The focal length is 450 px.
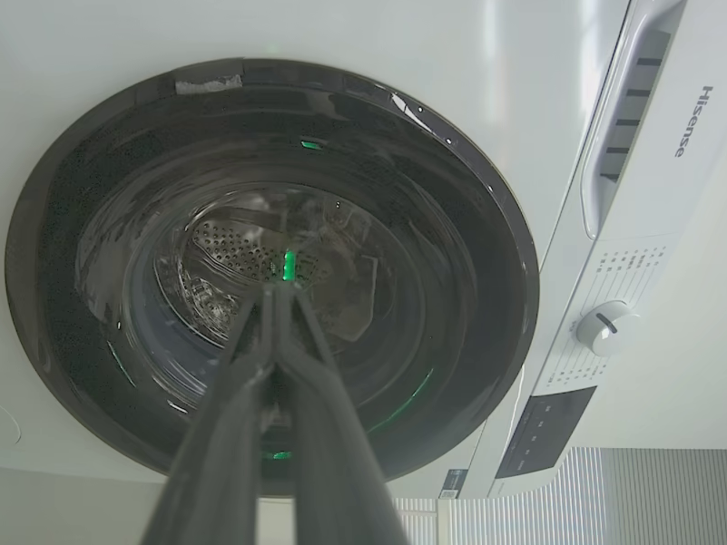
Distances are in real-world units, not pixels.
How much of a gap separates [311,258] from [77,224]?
0.749 feet

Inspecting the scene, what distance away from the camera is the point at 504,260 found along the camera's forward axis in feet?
1.323

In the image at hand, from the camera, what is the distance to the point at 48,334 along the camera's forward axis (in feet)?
1.279

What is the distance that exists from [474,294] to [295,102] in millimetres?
234

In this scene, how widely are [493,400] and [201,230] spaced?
35.5 cm

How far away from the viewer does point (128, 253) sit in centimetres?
39.8

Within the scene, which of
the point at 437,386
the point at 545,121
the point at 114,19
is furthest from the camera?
the point at 437,386

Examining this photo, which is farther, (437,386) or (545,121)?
(437,386)

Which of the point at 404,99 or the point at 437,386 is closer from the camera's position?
the point at 404,99

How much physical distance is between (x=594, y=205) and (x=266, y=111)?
307mm

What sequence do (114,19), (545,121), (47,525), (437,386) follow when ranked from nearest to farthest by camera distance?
(114,19)
(545,121)
(437,386)
(47,525)

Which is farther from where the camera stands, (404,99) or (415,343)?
(415,343)

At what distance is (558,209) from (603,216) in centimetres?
4.8

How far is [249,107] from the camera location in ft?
1.052

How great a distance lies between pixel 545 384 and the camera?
0.570m

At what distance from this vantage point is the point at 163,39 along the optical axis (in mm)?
304

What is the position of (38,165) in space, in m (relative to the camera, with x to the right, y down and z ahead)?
(-0.274, -0.092, 0.333)

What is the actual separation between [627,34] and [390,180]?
0.203 m

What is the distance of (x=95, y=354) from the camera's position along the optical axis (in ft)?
1.375

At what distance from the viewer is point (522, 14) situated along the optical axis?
1.097 feet

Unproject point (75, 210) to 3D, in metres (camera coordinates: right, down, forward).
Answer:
(-0.249, -0.054, 0.350)

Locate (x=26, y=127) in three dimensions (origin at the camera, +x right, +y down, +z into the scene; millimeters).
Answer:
(-278, -122, 323)

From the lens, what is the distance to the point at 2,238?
1.213 feet
